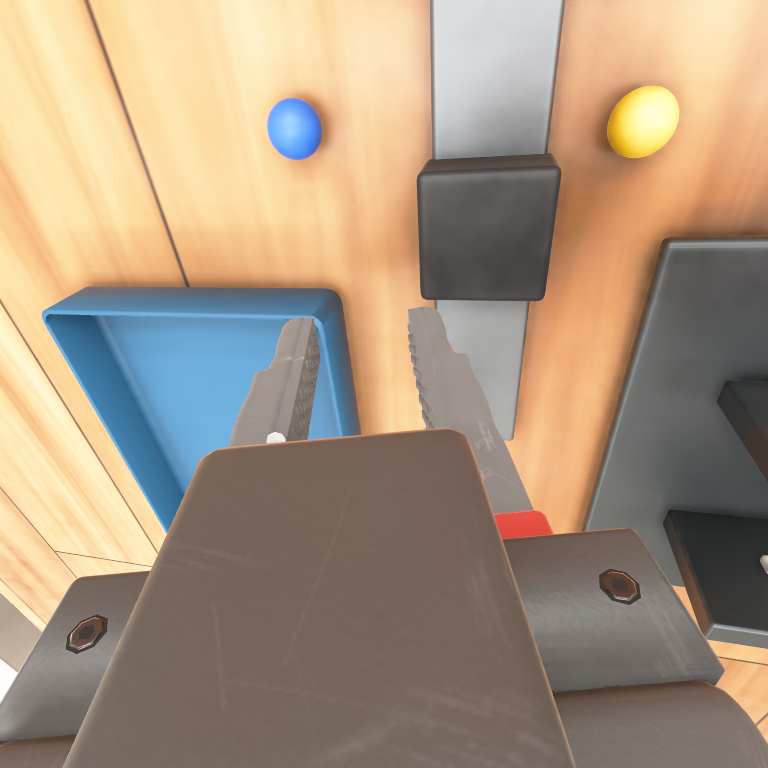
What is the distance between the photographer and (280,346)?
0.145 meters

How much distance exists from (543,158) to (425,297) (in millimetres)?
66

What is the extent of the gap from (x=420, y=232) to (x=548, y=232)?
0.153ft

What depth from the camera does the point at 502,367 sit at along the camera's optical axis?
226 millimetres

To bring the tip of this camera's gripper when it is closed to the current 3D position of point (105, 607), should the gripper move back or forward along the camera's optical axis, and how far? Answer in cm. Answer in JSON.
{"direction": "back", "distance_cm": 10.8}

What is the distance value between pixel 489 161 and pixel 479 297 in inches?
1.96

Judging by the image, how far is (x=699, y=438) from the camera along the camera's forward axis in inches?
8.82

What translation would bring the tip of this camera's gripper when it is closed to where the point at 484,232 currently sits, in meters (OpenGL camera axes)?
(0.045, 0.037, 0.002)

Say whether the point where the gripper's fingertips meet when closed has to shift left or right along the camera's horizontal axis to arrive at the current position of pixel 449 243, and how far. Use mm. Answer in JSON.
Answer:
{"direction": "right", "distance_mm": 33}

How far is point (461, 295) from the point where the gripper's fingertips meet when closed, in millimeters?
45

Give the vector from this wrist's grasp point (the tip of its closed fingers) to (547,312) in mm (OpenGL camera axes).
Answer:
(87, 15, -48)

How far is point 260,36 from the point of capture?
17.4 cm

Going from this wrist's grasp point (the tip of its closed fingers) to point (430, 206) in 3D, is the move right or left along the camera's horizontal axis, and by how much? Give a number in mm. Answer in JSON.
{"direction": "right", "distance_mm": 25}

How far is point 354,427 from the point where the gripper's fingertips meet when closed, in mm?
109

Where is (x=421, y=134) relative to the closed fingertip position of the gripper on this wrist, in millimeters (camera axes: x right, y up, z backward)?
(23, 83, -15)

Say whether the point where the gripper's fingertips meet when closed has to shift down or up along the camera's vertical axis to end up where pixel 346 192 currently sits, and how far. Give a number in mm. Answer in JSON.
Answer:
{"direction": "up", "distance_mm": 67}

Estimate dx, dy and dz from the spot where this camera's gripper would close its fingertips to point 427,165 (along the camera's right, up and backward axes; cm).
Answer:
(2.4, 6.3, -0.1)

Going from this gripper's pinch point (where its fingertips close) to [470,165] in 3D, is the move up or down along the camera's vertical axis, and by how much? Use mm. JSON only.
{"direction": "up", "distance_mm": 60}

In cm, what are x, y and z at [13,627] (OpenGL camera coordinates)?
(-207.0, -136.1, -249.3)

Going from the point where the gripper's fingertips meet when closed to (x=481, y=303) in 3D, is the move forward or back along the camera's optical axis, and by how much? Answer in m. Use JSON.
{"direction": "forward", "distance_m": 0.041}
